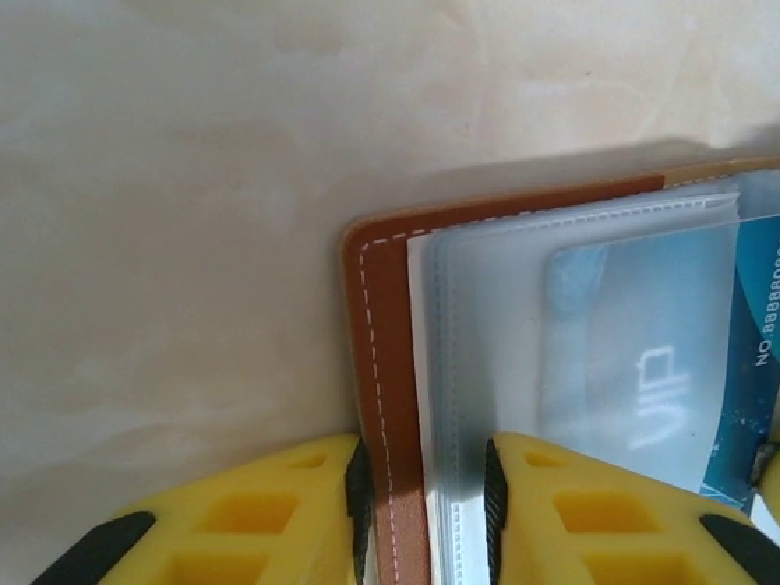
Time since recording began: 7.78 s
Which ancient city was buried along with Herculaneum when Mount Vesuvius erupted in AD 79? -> Pompeii was buried in that eruption along with Herculaneum.
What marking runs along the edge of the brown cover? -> A line of pale stitching
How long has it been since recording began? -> It has been 7.78 seconds since recording began.
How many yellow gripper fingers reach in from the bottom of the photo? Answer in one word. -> Two
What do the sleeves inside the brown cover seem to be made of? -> They seem to be made of clear, flexible plastic.
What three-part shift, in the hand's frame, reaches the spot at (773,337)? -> 6.7 cm to the right, 1.2 cm up and 1.9 cm forward
